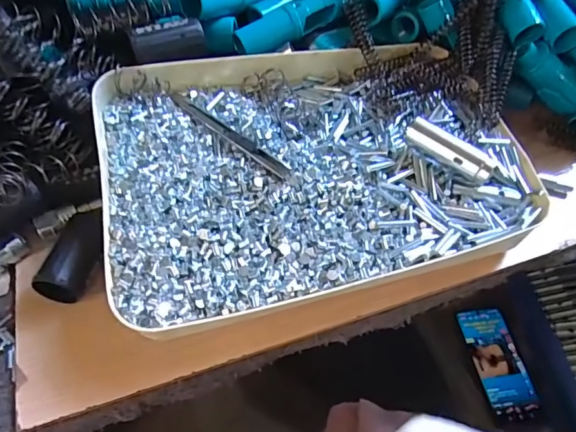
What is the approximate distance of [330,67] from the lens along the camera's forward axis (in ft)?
1.432

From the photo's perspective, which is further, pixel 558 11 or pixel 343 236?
pixel 558 11

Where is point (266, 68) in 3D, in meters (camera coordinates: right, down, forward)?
(-0.019, -0.132, 0.416)

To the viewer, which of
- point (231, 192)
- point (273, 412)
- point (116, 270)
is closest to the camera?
point (116, 270)

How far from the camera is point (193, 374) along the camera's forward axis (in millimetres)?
314

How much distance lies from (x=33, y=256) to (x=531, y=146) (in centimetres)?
47.3

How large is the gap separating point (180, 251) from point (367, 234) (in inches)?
5.07

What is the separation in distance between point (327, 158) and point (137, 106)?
0.165 m

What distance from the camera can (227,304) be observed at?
29.1cm

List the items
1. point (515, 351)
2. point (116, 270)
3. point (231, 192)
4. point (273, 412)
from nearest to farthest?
point (116, 270)
point (231, 192)
point (515, 351)
point (273, 412)

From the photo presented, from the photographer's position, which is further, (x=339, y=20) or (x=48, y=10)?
(x=339, y=20)

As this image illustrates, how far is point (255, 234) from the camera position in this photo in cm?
32.1

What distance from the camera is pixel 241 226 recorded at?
323 mm

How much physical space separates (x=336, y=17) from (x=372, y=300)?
0.869 feet

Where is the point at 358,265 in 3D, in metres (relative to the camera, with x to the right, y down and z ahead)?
(0.048, 0.034, 0.312)

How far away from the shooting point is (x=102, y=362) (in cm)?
31.5

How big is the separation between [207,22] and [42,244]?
0.767 feet

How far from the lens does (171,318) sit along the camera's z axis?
11.34 inches

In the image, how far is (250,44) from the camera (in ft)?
1.365

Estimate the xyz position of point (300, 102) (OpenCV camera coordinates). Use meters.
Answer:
(0.011, -0.105, 0.425)

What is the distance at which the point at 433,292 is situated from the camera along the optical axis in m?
0.359

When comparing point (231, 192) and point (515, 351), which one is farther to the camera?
point (515, 351)

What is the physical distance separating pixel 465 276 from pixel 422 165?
3.76 inches
